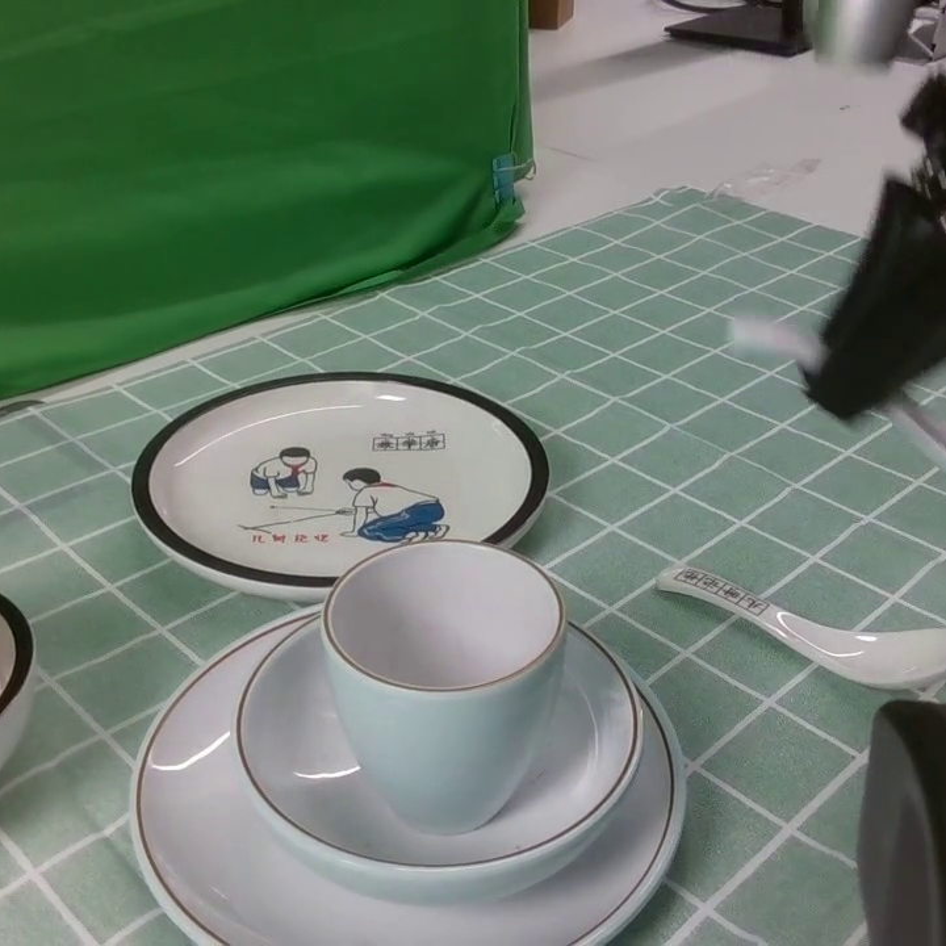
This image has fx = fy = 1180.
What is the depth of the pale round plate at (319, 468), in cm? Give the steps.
True span ≈ 19.0 cm
Edges: (149, 532), (523, 422)
Span in pixels = √((523 − 149)² + (532 − 422)²) = 390 px
Depth = focal length × true span ÷ span in pixels = 1180 × 19.0 ÷ 390 = 57.5 cm
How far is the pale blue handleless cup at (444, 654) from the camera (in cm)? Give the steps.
True span ≈ 9.4 cm
Edges: (444, 540), (444, 833)
Span in pixels = 833 − 540 = 293 px
Depth = focal length × true span ÷ span in pixels = 1180 × 9.4 ÷ 293 = 37.9 cm
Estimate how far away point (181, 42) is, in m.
0.643
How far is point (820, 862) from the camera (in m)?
0.395
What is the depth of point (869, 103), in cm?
123.7
